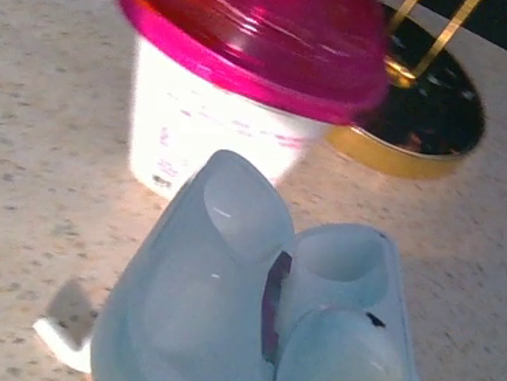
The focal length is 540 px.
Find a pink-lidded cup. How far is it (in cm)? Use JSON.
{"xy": [252, 8], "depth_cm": 16.8}
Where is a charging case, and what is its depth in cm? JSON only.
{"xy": [198, 320], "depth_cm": 6.2}
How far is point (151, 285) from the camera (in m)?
0.06
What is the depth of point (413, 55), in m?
0.37
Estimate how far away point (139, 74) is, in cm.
19.5
